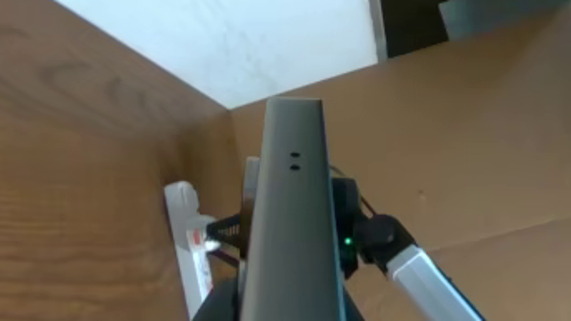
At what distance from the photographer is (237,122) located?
4.079ft

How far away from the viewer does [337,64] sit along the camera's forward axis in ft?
3.664

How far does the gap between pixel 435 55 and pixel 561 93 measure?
0.256 m

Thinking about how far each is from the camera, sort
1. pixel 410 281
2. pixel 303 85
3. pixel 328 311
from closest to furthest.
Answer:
pixel 328 311
pixel 410 281
pixel 303 85

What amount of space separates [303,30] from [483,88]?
42.3cm

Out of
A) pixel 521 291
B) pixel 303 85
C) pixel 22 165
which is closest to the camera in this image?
pixel 22 165

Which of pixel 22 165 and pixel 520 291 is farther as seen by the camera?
pixel 520 291

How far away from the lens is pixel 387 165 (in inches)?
44.61

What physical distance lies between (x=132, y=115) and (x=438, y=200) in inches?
25.21

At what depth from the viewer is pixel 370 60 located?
3.745 feet

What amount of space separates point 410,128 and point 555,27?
0.353 meters

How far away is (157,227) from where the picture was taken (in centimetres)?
74.4

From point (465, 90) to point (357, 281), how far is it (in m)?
0.450

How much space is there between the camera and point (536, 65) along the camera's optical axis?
3.511ft

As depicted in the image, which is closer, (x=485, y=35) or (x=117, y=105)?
(x=117, y=105)

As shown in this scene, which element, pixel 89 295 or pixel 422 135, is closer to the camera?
pixel 89 295

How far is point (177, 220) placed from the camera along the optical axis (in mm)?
779

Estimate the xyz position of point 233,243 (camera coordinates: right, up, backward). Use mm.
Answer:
(-67, -106, -711)

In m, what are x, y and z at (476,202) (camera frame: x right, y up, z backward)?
(0.378, -0.081, -1.076)

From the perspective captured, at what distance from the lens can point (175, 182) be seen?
84.3 centimetres

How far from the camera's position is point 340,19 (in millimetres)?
901

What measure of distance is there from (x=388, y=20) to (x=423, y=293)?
54.5 cm

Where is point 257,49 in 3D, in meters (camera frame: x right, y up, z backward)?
(-0.049, 0.196, -0.936)
